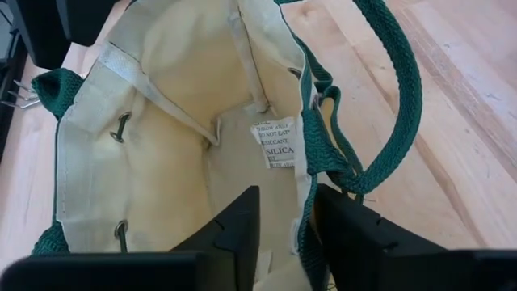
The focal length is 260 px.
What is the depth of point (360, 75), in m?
0.267
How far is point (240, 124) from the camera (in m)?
0.273
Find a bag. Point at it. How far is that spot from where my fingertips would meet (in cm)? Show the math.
Where the fingertips would meet: at (284, 193), depth ≈ 11.0 cm
Bag: at (192, 116), depth ≈ 23.9 cm
Forward = object depth - fingertip depth = 23.9 - 11.0 = 12.9 cm
Right of the fingertips ≈ -7.2 cm
Down from the fingertips ≈ -4.8 cm
Straight-line distance = √(forward² + right² + down²) = √(12.9² + (-7.2)² + (-4.8)²) = 15.5 cm
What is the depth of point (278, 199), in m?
0.235
